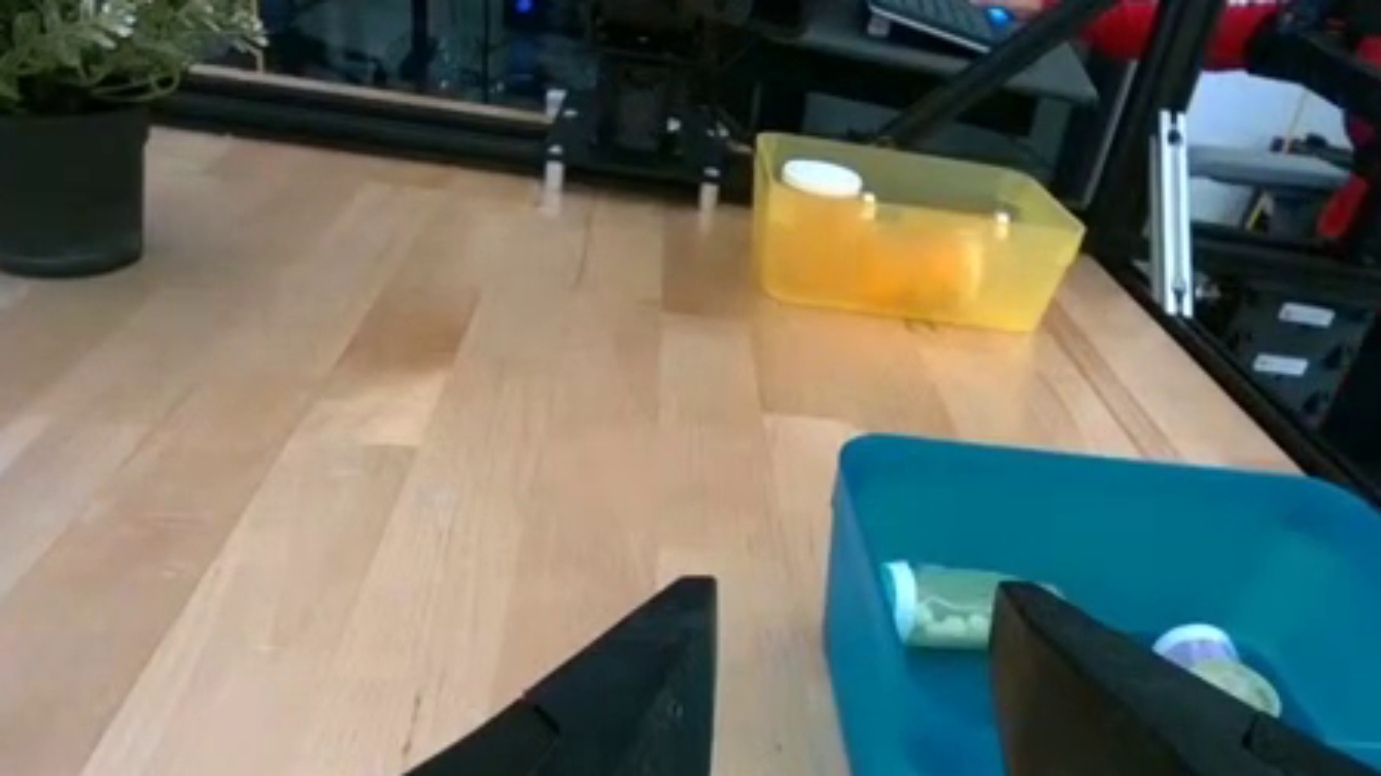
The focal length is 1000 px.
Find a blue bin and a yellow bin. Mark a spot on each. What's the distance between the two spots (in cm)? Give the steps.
Blue bin: pixel (1262, 554), depth: about 35.7 cm
Yellow bin: pixel (903, 233), depth: about 55.7 cm
Gap across the image: about 18.9 cm
Depth gap = 55.7 - 35.7 = 20.0 cm
Total distance = sqrt(gap across the image^2 + depth gap^2) = sqrt(18.9^2 + 20.0^2) = 27.5 cm
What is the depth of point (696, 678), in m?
0.09
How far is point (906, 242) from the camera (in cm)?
56.0
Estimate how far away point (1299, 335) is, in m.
0.81
